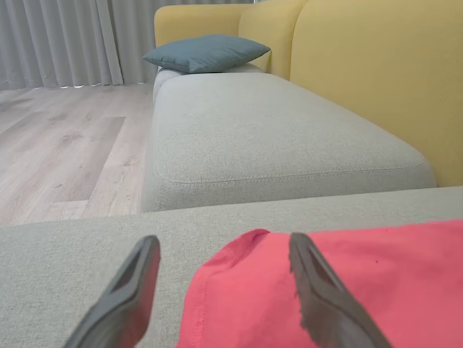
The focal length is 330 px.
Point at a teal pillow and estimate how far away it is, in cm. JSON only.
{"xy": [208, 54], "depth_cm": 151.6}
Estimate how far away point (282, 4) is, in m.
1.586
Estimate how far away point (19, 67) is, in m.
3.239
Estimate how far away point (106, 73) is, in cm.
337.8
